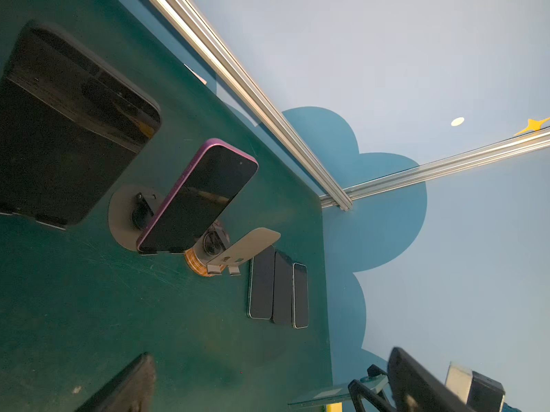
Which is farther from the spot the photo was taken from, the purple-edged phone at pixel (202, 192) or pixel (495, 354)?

pixel (495, 354)

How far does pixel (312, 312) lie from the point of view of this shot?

roughly 619 mm

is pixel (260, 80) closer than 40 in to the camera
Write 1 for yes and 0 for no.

1

